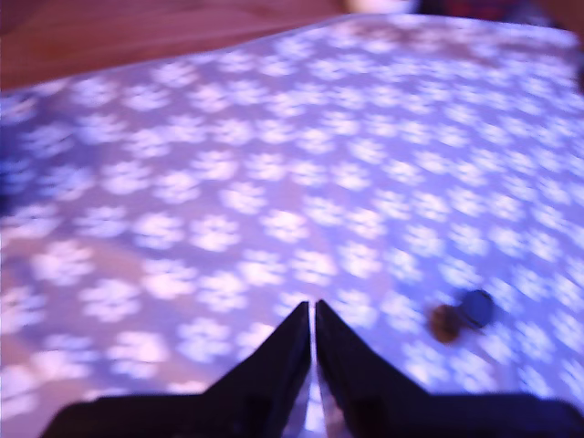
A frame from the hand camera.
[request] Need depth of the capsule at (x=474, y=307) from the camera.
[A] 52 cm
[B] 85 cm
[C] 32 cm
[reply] C
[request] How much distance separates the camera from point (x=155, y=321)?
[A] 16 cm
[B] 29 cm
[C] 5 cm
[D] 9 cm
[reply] B
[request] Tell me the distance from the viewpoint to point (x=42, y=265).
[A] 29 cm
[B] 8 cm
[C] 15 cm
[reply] A
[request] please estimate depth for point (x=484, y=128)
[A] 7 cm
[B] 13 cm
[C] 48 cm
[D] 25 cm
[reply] C
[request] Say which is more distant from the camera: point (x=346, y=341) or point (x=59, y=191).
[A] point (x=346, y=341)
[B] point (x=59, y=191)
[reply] B
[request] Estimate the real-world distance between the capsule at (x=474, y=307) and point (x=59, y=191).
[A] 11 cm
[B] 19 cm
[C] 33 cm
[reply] C
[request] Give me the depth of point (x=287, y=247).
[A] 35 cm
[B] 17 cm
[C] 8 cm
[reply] A
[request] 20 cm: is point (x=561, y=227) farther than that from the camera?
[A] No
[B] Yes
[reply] B
